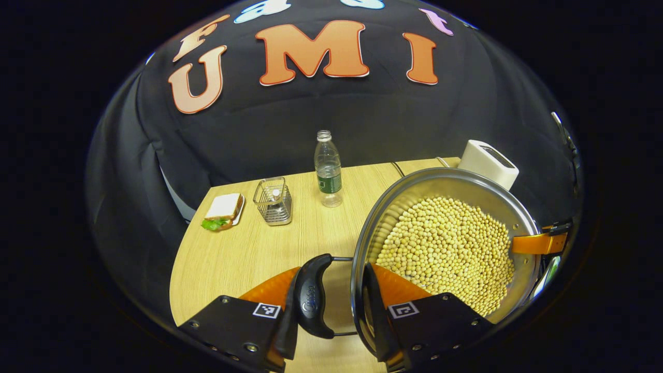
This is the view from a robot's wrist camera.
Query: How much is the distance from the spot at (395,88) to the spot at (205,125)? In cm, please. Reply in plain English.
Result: The straight-line distance between the spot at (395,88) and the spot at (205,125) is 67.2 centimetres.
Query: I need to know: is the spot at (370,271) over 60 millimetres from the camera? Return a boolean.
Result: True
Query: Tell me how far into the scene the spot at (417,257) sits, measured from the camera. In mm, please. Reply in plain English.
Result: Measured from the camera, the spot at (417,257) is 165 millimetres away.
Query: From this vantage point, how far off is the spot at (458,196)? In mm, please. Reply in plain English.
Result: The distance from the camera to the spot at (458,196) is 198 millimetres.
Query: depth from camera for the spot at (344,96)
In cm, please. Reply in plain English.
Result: Along the camera's viewing axis, the spot at (344,96) is 43.8 centimetres out.
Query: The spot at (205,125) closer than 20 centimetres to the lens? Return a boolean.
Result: False
